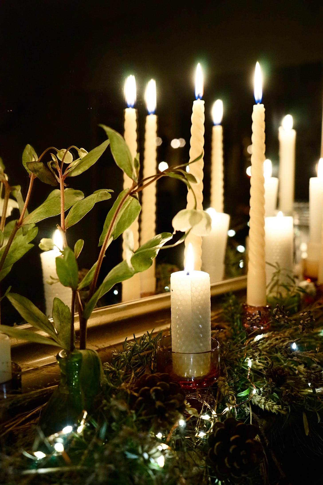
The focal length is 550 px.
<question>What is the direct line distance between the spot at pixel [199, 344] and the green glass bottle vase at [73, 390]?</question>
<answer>5.6 inches.</answer>
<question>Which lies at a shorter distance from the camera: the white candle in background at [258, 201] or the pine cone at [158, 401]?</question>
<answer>The pine cone.</answer>
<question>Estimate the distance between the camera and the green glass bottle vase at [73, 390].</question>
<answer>18.8 inches.</answer>
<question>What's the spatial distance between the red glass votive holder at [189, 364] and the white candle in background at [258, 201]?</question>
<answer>10.1 inches.</answer>
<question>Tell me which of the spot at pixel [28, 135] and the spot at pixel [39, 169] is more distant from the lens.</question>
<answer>The spot at pixel [28, 135].</answer>
